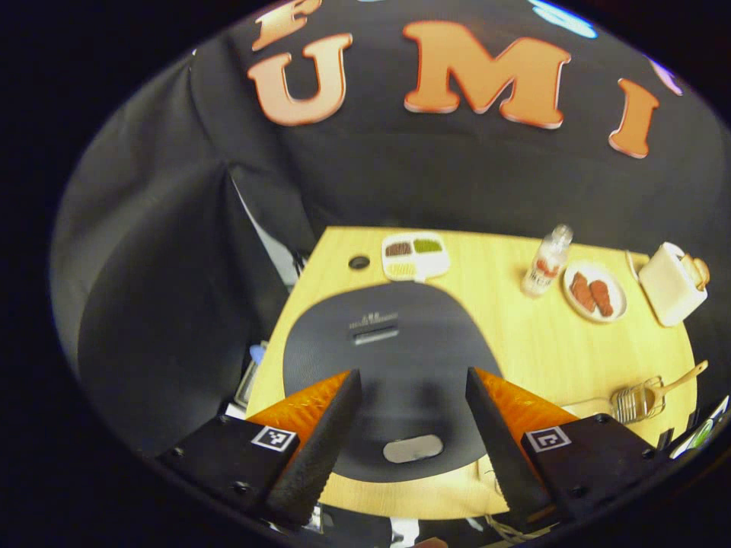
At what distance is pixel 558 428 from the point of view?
0.05m

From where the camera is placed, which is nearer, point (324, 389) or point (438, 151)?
point (324, 389)

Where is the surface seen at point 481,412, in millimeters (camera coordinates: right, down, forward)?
(56, 83, 97)

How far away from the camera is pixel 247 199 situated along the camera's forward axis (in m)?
0.84

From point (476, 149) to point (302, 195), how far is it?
1.871 feet

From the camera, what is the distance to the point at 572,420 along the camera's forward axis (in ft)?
0.18

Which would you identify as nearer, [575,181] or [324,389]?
[324,389]

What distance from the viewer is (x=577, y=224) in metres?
0.47

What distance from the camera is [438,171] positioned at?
1.737 ft

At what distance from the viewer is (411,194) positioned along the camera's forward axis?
61.4 centimetres

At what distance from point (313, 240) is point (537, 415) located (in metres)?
1.03

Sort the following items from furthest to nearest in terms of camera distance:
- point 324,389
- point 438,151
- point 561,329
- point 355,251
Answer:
1. point 355,251
2. point 438,151
3. point 561,329
4. point 324,389

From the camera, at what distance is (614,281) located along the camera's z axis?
396mm

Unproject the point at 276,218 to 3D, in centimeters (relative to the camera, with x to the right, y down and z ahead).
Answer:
(-35.9, -24.7, 90.4)

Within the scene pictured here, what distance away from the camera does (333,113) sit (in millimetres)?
468

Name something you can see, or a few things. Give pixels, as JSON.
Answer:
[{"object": "shut cooker", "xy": [395, 374]}]

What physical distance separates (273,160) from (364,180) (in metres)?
0.36

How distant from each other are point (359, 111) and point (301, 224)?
583 millimetres
